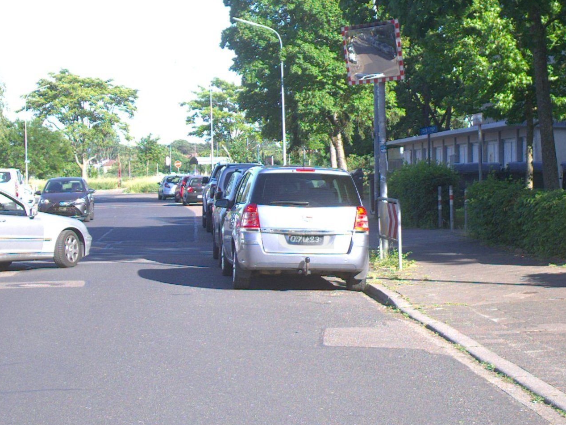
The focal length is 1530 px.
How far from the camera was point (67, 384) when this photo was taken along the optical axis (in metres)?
10.1

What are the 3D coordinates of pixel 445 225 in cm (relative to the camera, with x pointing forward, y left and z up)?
(3042, -324, -26)

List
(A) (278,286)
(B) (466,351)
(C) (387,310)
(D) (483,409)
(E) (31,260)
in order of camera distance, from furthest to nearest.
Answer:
1. (E) (31,260)
2. (A) (278,286)
3. (C) (387,310)
4. (B) (466,351)
5. (D) (483,409)

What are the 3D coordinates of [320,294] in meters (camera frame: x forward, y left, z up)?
(17.23, -0.42, -0.92)

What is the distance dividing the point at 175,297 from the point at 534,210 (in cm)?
967

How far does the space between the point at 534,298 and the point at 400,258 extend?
6.47 metres

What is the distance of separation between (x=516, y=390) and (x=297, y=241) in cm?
936

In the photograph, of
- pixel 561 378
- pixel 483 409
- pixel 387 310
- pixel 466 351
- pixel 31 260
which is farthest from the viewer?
pixel 31 260

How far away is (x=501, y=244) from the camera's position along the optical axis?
24132mm

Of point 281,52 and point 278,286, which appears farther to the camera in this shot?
point 281,52

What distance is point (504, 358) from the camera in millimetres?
11754

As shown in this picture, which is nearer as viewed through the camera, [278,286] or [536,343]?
[536,343]

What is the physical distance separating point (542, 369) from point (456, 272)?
8382 mm

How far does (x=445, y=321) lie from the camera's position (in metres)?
14.5

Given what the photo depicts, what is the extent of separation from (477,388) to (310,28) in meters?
66.0

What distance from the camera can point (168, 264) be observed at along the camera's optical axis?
2199 cm

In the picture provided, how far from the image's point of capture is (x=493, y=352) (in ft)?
39.5

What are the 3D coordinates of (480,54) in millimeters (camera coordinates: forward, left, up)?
(35771, -4621, 3662)

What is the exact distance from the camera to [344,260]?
19550 mm

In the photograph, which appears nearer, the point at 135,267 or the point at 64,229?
the point at 135,267

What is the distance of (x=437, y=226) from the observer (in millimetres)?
30244

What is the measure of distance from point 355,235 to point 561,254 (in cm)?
346

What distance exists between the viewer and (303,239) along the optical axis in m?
19.1
